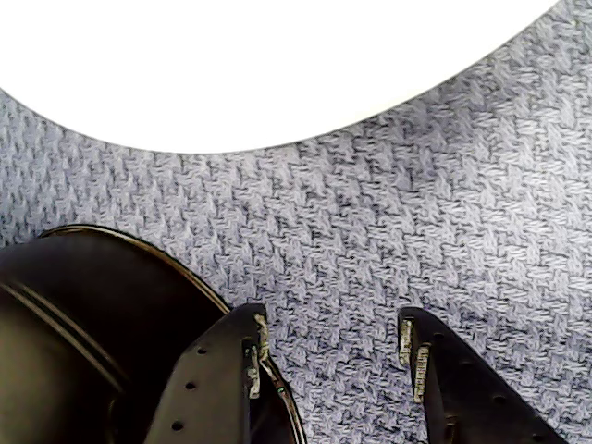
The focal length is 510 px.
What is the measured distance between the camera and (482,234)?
0.412ft

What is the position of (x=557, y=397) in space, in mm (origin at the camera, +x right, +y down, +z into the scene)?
(65, 52, 126)

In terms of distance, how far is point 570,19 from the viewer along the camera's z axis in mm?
99

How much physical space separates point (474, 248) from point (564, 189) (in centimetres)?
2.9

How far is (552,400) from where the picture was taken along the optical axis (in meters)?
0.126

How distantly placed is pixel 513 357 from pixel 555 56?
8.2 centimetres

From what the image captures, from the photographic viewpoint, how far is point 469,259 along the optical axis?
129mm

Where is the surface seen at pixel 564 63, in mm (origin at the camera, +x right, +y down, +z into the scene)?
(55, -37, 103)

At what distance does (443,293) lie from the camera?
0.133 m

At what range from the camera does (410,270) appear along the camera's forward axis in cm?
13.6

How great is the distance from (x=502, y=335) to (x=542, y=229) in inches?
1.26

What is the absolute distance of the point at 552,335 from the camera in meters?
0.123

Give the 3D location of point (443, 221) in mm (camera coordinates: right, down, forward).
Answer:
(28, 1, 129)

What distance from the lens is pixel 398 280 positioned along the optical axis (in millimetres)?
138

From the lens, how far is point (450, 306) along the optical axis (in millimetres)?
133
